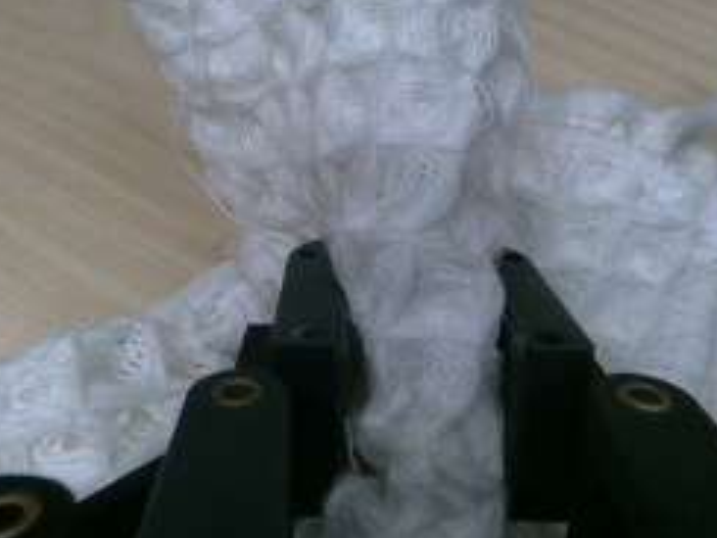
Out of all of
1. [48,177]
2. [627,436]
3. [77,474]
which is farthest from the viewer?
[48,177]

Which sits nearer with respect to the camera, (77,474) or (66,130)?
(77,474)

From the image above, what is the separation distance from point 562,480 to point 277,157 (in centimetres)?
5.3

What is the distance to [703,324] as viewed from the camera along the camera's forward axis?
0.315 feet

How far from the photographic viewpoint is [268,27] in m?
0.081

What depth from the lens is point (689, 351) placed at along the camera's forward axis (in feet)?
0.311

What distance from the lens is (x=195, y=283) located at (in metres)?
0.103

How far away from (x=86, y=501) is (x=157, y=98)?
94 millimetres

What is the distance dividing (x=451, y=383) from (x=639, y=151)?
0.056 metres

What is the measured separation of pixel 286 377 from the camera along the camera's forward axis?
71mm

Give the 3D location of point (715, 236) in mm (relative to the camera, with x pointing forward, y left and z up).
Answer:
(101, -56, 5)

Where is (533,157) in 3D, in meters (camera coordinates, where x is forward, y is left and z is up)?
(0.105, -0.028, 0.018)

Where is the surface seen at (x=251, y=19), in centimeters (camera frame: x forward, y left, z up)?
(8.2, 1.4, 3.3)

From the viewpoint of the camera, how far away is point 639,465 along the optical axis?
0.188 feet

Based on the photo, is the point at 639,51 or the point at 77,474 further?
the point at 639,51

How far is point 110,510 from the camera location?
62 millimetres

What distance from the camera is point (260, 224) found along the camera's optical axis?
0.311 ft

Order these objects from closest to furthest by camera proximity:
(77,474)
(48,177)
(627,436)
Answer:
(627,436), (77,474), (48,177)

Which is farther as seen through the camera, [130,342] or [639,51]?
[639,51]

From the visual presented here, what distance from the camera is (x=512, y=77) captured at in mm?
80

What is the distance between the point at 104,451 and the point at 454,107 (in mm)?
62

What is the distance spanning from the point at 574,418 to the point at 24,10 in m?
0.143

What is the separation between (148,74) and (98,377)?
0.250 ft
